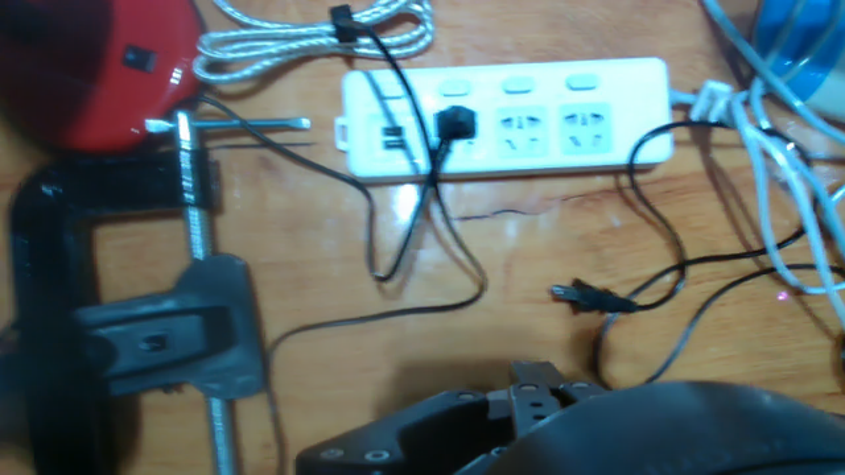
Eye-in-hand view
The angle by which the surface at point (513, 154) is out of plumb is 85°.
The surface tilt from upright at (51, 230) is 84°.
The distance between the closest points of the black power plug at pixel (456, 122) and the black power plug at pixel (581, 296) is 0.11 meters.
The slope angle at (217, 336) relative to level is 32°.
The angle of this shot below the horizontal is 88°.
